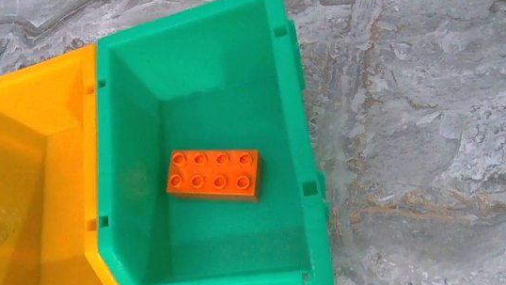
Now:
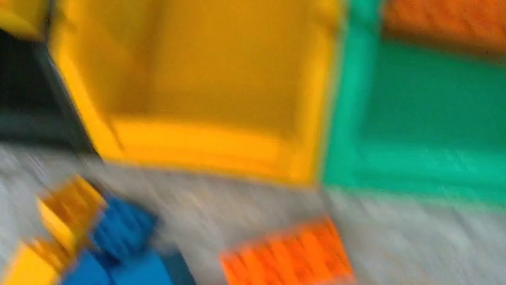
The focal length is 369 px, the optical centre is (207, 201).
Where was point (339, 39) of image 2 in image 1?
[98, 236]
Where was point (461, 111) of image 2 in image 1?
[244, 239]
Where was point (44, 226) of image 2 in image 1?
out of view
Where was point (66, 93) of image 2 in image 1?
out of view
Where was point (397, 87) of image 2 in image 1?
[200, 230]
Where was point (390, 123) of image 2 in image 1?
[201, 257]
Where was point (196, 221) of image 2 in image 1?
out of view
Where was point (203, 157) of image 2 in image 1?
out of view
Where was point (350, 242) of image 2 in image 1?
out of view
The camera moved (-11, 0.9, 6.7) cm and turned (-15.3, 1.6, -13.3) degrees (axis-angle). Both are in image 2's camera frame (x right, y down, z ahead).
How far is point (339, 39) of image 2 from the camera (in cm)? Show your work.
In image 1: (98, 236)
Lens distortion: small
Corrected for the turn = (98, 236) rotated by (15.3, -1.6, 13.3) degrees = (91, 109)
Parallax in x = 91 - 339 = -248 px
Pixels from centre = 91 - 207 = -116 px
Depth = (focal length * move right - pixels from centre * move ahead) / parallax = (369 * (-11) - (-116) * 6.7) / (-248) = (-4059 - (-777.2)) / (-248) = -3281.8 / (-248) = 13.2 cm
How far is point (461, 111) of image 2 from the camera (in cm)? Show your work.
In image 1: (244, 239)
Lens distortion: small
Corrected for the turn = (244, 239) rotated by (15.3, -1.6, 13.3) degrees = (236, 147)
Parallax in x = 236 - 461 = -225 px
Pixels from centre = 236 - 207 = 29 px
Depth = (focal length * move right - pixels from centre * move ahead) / parallax = (369 * (-11) - 29 * 6.7) / (-225) = (-4059 - 194.3) / (-225) = -4253.3 / (-225) = 18.9 cm
